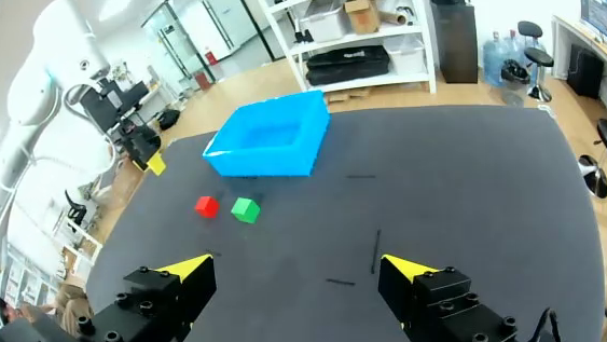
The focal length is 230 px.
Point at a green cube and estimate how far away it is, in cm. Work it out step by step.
Location: (246, 209)
Edge pixels: (234, 204), (258, 216)
Span in pixels = √((258 - 234)² + (216 - 204)²) = 27 px
True span ≈ 4.5 cm
Depth = focal length × true span / span in pixels = 230 × 4.5 / 27 = 38.3 cm
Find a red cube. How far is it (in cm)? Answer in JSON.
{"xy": [207, 204], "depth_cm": 40.4}
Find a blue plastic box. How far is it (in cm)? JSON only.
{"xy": [272, 136], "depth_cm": 51.4}
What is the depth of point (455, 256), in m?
0.214
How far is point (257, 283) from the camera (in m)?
0.293
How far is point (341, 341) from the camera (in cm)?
20.4
